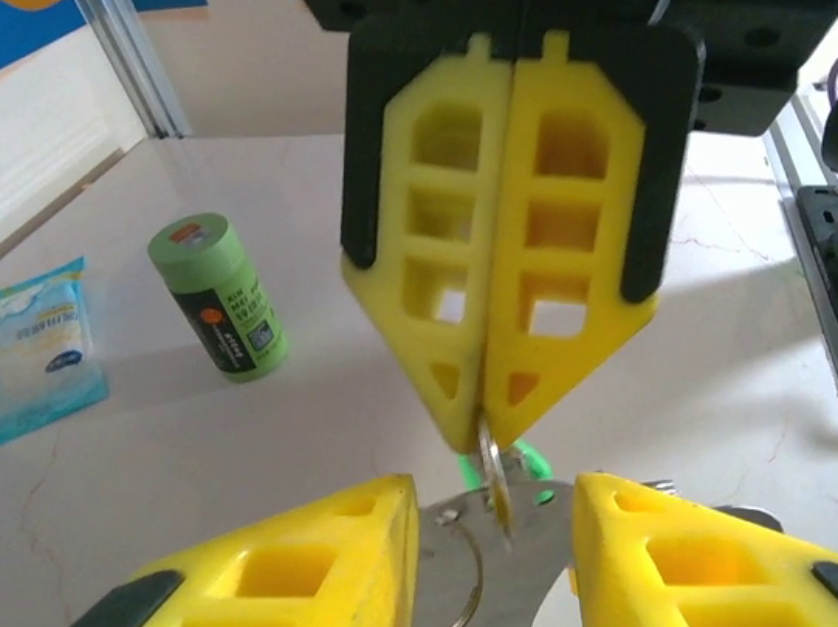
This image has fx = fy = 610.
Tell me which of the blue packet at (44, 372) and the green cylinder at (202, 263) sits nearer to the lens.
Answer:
The green cylinder is the nearer one.
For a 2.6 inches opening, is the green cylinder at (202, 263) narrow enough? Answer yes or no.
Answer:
yes
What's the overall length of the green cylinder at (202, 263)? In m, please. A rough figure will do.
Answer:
I'd say 0.12 metres.
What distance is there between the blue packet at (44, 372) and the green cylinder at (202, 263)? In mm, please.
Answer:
My estimate is 185 millimetres.
